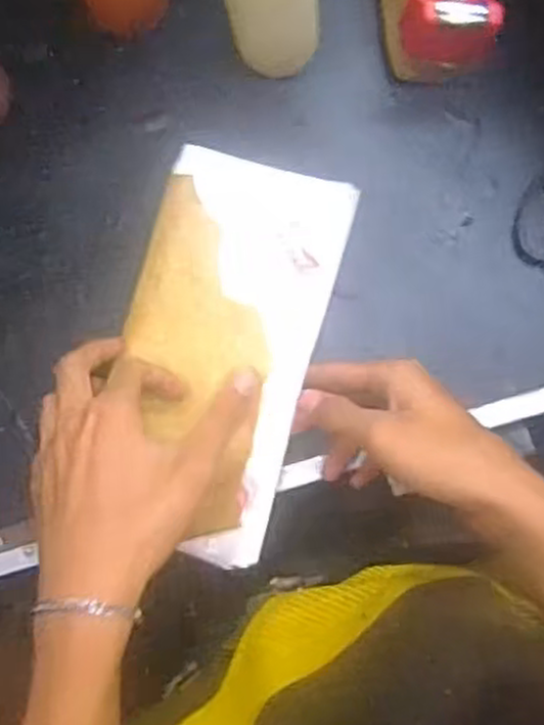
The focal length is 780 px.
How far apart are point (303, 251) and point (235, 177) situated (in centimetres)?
7.2

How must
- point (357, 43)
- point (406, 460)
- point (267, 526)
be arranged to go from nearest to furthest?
point (406, 460) < point (267, 526) < point (357, 43)

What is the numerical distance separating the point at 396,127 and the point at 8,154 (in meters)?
0.291

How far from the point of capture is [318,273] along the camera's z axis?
535 mm

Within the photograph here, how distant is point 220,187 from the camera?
548mm

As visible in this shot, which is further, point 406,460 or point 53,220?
point 53,220

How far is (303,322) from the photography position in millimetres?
529

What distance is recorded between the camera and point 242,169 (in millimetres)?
550

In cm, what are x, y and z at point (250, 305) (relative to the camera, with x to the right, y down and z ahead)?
(-1.5, -4.0, 53.4)

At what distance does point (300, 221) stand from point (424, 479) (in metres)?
0.210

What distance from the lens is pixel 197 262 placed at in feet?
1.763

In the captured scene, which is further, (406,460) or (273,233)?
(273,233)

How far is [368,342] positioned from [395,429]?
12.2 cm

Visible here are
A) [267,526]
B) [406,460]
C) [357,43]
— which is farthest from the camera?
[357,43]

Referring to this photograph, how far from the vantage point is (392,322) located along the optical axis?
54.7cm

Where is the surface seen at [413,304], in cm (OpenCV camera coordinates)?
(10.0, -4.2, 54.6)

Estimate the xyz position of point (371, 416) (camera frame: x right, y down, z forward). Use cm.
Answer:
(5.7, 3.0, 44.7)

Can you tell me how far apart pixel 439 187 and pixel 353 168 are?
6.4 centimetres

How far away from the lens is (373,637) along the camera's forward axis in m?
0.367

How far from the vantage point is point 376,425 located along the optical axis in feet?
1.441

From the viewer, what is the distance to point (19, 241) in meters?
0.603

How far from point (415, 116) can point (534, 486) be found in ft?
0.921
